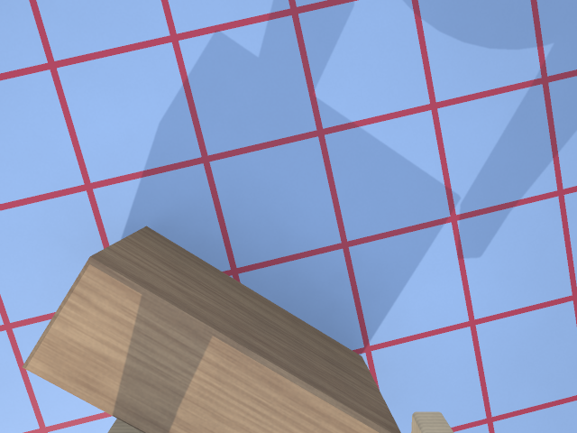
Looking through the camera, the block at column 198, row 351 is about 9.7 cm away.
The distance from the camera to point column 470, row 57 is 14.0 cm.
The camera sees point column 281, row 294 at a depth of 14.6 cm.
Measured in 3D, the distance from the block at column 198, row 351 to point column 92, row 228 is 6.7 cm.
Point column 32, row 409 sits 14.6 cm from the camera.
Measured from the camera, point column 92, row 228 is 13.9 cm away.
